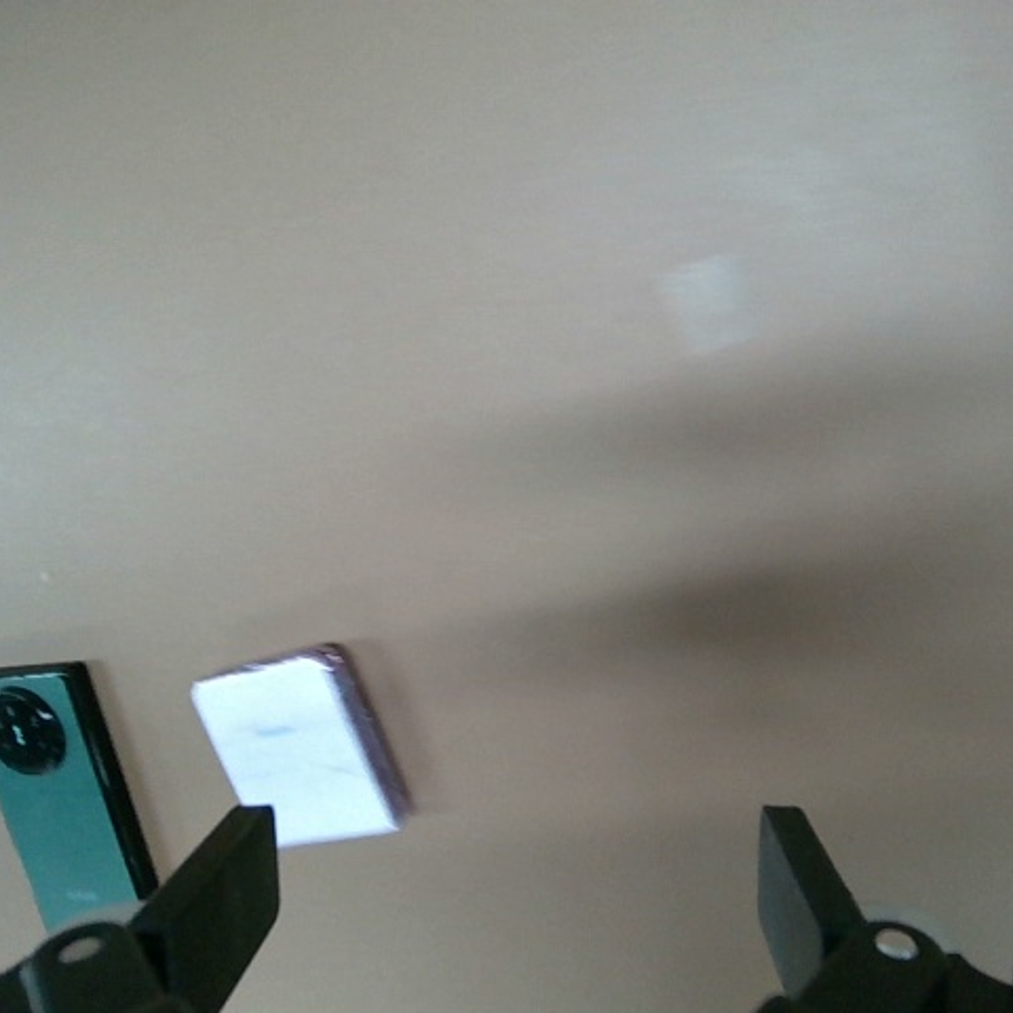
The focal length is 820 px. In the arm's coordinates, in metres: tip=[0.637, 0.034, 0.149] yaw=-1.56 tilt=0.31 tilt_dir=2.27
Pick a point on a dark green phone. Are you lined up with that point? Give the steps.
Dark green phone: pixel (36, 722)
Where the gripper would land: (643, 565)
Offset right in the image ~ -0.290 m
Offset up in the image ~ -0.095 m
Image right, in the arm's axes = (cos(yaw), sin(yaw)) = (cos(-1.56), sin(-1.56)) = (0.011, -1.000)
Image up, in the arm's axes = (-sin(yaw), cos(yaw)) = (1.000, 0.011)
Move = offset right * image right + offset up * image up = -0.290 * (0.011, -1.000) + (-0.095) * (1.000, 0.011) = (-0.098, 0.289) m
Goal = tip + move = (0.637, 0.034) + (-0.098, 0.289) = (0.539, 0.323) m
Distance to move = sqrt((-0.098)**2 + 0.289**2) = 0.305 m
Lined up (within 0.02 m)? 0.305 >= 0.02, so no
